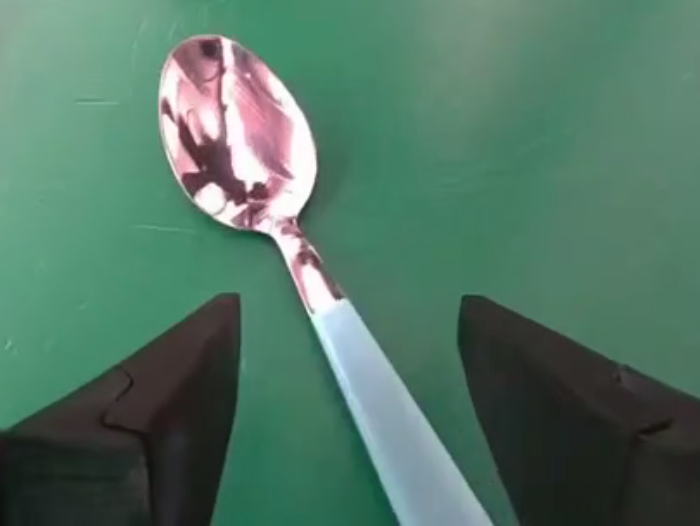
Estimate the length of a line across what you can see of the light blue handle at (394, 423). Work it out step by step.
Real size ~ 1.4 cm
Edge pixels: (365, 443), (419, 408)
Size in the image = sqrt((419 - 365)**2 + (443 - 408)**2) = 64 px
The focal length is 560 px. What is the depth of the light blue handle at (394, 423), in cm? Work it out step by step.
Depth = focal length * real size / size in the image = 560 * 1.4 / 64 = 12.2 cm
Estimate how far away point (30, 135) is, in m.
0.164
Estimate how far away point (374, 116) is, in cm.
16.4
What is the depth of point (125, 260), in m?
0.146
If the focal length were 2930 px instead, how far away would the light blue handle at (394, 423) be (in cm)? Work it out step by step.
Depth = focal length * real size / size in the image = 2930 * 1.4 / 64 = 64.1 cm
